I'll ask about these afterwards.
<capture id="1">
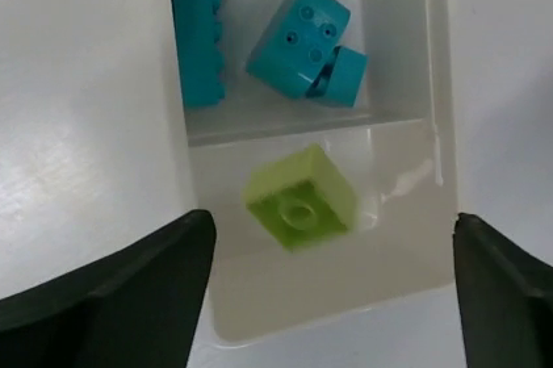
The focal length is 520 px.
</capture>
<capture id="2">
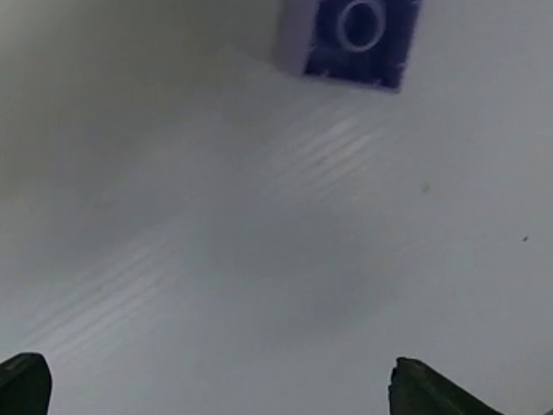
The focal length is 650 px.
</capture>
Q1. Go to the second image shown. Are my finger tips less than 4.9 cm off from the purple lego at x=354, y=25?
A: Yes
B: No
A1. B

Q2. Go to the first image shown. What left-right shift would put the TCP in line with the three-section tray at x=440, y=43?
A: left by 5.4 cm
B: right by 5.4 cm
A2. B

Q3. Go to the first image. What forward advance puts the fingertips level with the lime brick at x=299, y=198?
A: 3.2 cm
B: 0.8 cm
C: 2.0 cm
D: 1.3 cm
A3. A

